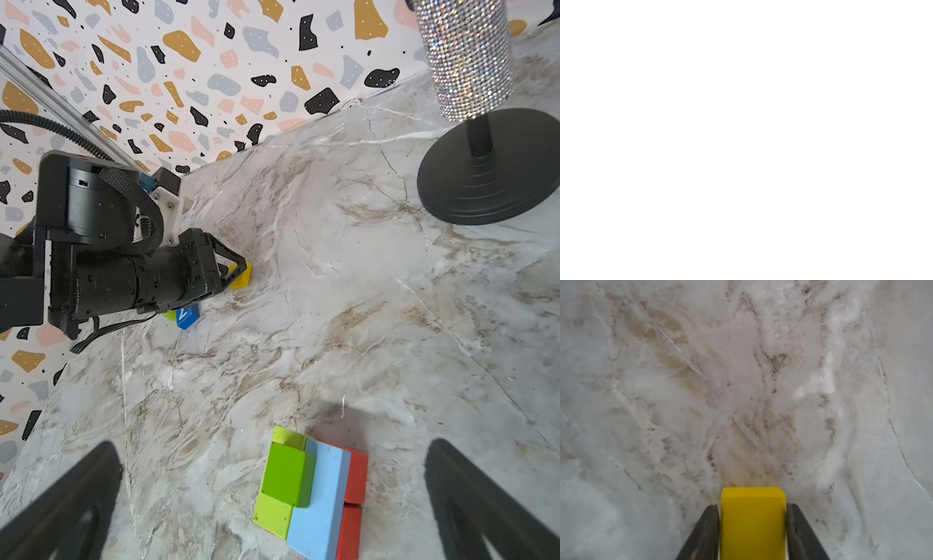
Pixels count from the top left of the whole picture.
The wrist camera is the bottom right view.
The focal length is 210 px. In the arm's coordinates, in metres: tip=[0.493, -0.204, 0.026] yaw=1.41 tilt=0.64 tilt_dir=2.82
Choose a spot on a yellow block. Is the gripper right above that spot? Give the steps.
Yellow block: pixel (752, 533)
Going straight down, the gripper lands at: (753, 521)
Offset right in the image ~ -0.002 m
Offset up in the image ~ -0.001 m
Image right, in the arm's axes = (cos(yaw), sin(yaw)) = (cos(1.41), sin(1.41)) = (0.160, 0.987)
Image up, in the arm's axes = (-sin(yaw), cos(yaw)) = (-0.987, 0.160)
Move = offset right * image right + offset up * image up = -0.002 * (0.160, 0.987) + (-0.001) * (-0.987, 0.160) = (0.001, -0.002) m
New position = tip + move = (0.493, -0.204) + (0.001, -0.002) = (0.494, -0.206) m
Length of the move = sqrt(0.001**2 + (-0.002)**2) = 0.002 m
Lined up (within 0.02 m)? 0.002 < 0.02, so yes
